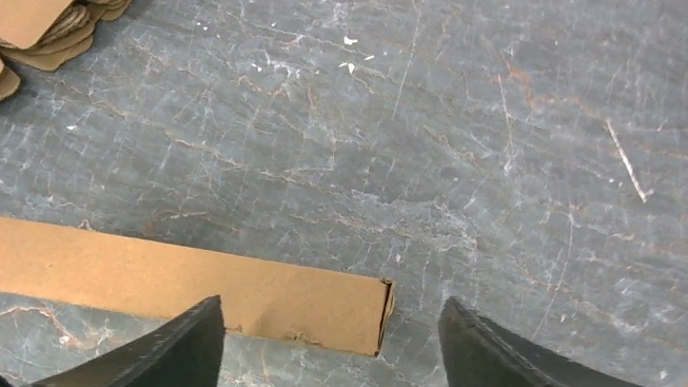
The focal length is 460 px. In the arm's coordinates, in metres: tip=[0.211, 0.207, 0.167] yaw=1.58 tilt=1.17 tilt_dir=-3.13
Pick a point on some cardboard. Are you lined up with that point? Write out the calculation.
Cardboard: pixel (143, 278)
Going straight down, the gripper lands at: (333, 319)
Offset right in the picture ~ -0.075 m
Offset up in the picture ~ 0.015 m
Picture right, in the arm's axes = (cos(yaw), sin(yaw)) = (cos(1.58), sin(1.58)) = (-0.009, 1.000)
Picture up, in the arm's axes = (-sin(yaw), cos(yaw)) = (-1.000, -0.009)
Move = offset right * picture right + offset up * picture up = -0.075 * (-0.009, 1.000) + 0.015 * (-1.000, -0.009) = (-0.014, -0.075) m
Target = tip + move = (0.211, 0.207) + (-0.014, -0.075) = (0.197, 0.132) m
Distance to move = sqrt((-0.014)**2 + (-0.075)**2) = 0.076 m
Lined up (within 0.02 m)? 0.076 >= 0.02, so no
